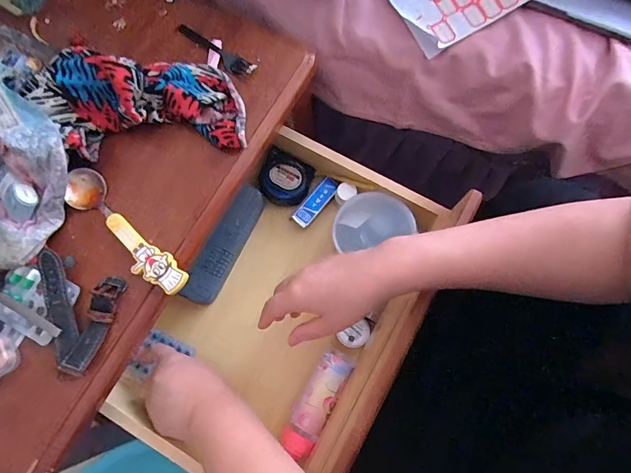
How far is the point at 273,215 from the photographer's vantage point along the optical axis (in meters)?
0.52

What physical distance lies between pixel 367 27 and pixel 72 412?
1.610 ft

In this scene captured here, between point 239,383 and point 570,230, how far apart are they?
38.7cm

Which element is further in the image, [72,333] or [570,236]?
[72,333]

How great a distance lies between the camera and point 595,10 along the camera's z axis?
436 mm

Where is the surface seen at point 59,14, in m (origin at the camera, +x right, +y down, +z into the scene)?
(-0.289, -0.251, 0.447)

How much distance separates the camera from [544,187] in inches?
23.11

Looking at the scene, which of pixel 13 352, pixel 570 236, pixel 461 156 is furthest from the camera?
pixel 461 156

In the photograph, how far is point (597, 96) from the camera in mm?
422

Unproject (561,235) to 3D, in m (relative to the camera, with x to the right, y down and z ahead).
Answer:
(0.189, -0.001, 0.304)

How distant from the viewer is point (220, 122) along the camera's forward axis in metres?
0.39

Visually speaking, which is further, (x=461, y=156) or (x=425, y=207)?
(x=461, y=156)

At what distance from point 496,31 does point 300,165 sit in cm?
27.3

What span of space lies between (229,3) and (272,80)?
0.16 metres

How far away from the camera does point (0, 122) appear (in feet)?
1.09

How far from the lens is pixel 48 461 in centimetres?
32.9

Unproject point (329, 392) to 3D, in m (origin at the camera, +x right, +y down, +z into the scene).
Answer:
(0.015, 0.173, 0.441)

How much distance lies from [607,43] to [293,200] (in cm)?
39.8

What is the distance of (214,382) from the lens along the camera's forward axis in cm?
39.3

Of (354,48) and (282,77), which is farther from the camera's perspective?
(354,48)

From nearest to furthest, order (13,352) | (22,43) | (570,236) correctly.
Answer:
1. (570,236)
2. (13,352)
3. (22,43)

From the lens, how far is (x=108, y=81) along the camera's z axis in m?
0.36

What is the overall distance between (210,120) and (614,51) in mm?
441
